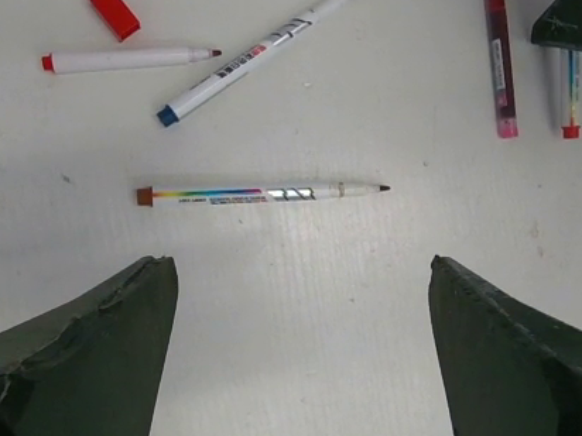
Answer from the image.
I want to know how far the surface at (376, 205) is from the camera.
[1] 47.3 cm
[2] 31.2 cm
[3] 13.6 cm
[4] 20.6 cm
[2] 31.2 cm

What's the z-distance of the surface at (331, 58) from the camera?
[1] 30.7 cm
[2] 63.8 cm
[1] 30.7 cm

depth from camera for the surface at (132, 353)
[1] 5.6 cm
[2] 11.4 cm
[2] 11.4 cm

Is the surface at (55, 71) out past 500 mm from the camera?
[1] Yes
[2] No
[2] No

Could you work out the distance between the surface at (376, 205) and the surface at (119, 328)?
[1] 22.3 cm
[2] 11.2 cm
[1] 22.3 cm

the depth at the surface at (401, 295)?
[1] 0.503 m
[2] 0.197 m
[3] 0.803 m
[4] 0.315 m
[4] 0.315 m

